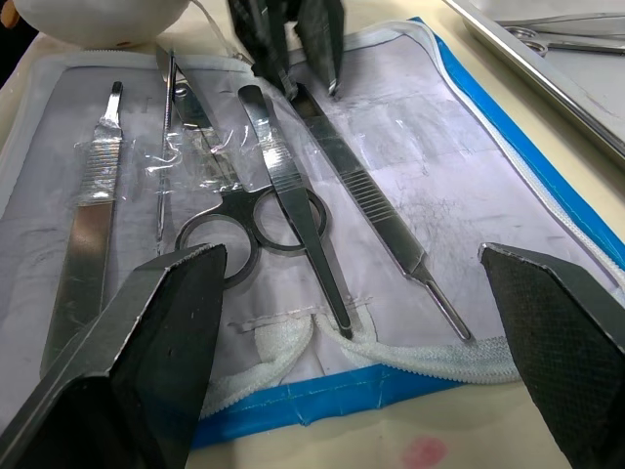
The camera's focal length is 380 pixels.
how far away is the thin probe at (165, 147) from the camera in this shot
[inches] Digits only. 5.5
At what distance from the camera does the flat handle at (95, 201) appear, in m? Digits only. 0.123
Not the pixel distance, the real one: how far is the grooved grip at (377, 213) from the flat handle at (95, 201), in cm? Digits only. 9.1
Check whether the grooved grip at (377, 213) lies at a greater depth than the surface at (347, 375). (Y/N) Y
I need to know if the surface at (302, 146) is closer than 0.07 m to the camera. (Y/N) N
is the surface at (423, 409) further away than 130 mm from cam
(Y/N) N
